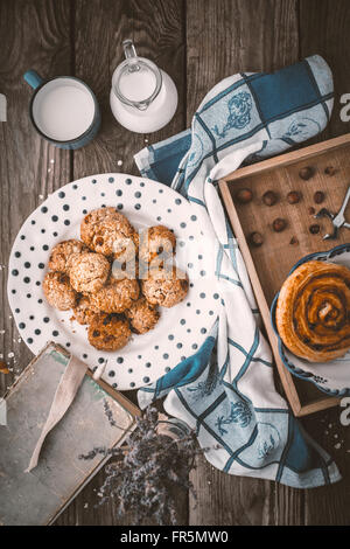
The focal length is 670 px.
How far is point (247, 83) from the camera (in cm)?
79.3
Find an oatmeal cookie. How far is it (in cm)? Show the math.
Location: (110, 234)
Edge pixels: (84, 217), (137, 251)
Apparent size = √((137 − 84)² + (251 − 217)²) = 63 px
Physical size ≈ 7.4 cm
Distance from the camera = focal length × physical size / apparent size = 670 × 7.4 / 63 = 78.7 cm
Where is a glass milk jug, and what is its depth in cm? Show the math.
Location: (141, 94)
Edge pixels: (125, 40), (154, 131)
Apparent size = √((154 − 125)² + (131 − 40)²) = 96 px
Physical size ≈ 11.3 cm
Distance from the camera = focal length × physical size / apparent size = 670 × 11.3 / 96 = 78.9 cm
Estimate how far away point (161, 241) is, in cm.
79.3
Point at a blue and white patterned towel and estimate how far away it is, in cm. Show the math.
Location: (240, 347)
Edge pixels: (240, 74), (240, 473)
Apparent size = 473 − 74 = 399 px
Physical size ≈ 47.2 cm
Distance from the camera = focal length × physical size / apparent size = 670 × 47.2 / 399 = 79.3 cm
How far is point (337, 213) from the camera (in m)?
0.796
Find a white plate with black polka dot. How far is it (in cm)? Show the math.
Location: (141, 214)
Edge pixels: (36, 209), (197, 347)
Apparent size = √((197 − 36)² + (347 − 209)²) = 212 px
Physical size ≈ 25.6 cm
Distance from the camera = focal length × physical size / apparent size = 670 × 25.6 / 212 = 80.9 cm
